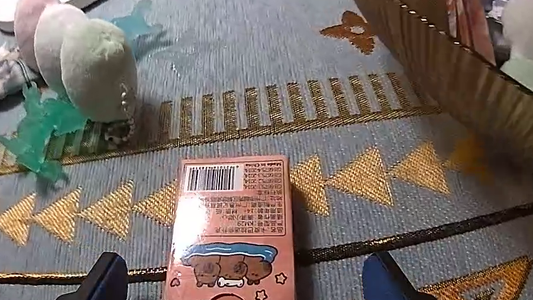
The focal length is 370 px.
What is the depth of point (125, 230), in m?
0.14
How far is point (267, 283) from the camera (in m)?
0.11
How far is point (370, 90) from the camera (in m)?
0.17
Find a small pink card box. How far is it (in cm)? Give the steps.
Location: (232, 238)
Edge pixels: (171, 239), (293, 239)
Apparent size = 293 − 171 = 122 px
Actual size ≈ 3.9 cm
Depth = focal length × actual size ÷ apparent size = 370 × 3.9 ÷ 122 = 11.8 cm
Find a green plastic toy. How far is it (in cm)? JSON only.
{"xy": [42, 125], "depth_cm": 16.1}
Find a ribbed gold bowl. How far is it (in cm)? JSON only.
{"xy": [446, 36], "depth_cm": 8.1}
